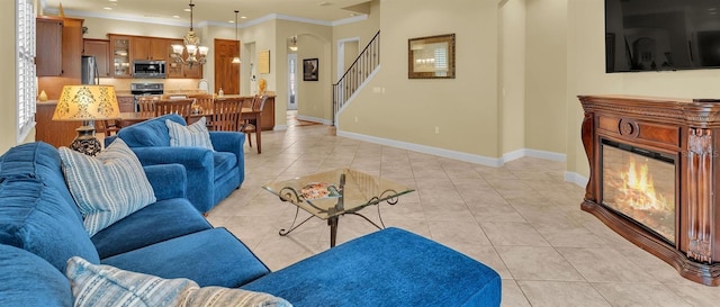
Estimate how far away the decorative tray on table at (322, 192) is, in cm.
296.1
